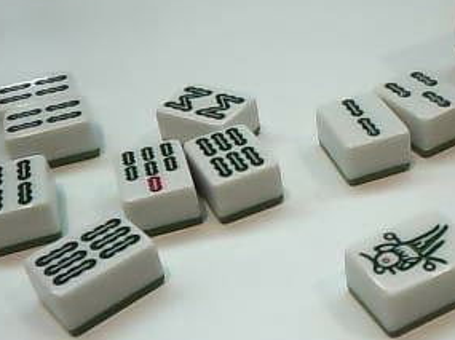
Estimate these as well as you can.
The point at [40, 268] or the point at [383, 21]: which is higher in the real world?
point at [40, 268]
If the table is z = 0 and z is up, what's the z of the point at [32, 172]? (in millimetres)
22
